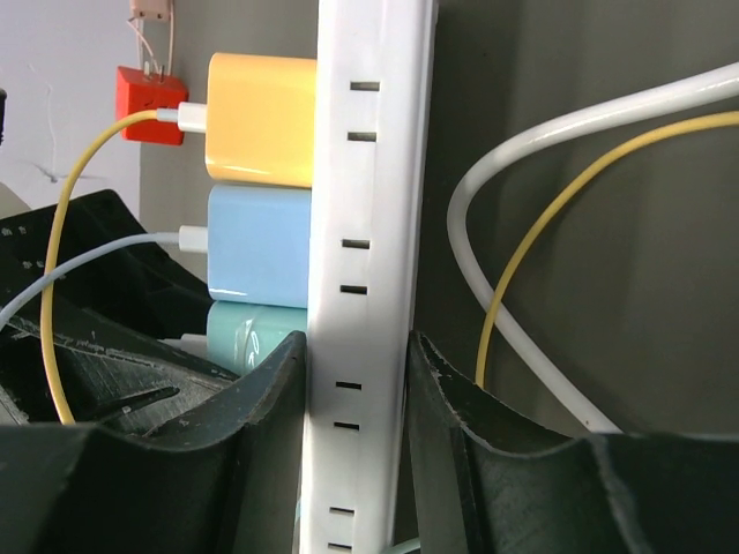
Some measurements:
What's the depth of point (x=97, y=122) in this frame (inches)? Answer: About 27.3 in.
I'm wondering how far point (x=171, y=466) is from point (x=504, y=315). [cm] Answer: Estimated: 13.6 cm.
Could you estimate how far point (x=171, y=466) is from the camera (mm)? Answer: Somewhere near 43 mm.
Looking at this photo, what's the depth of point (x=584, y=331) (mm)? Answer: I'd estimate 141 mm.
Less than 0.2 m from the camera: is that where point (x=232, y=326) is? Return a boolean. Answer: true
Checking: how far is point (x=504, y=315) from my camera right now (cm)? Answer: I'd say 16.1 cm.
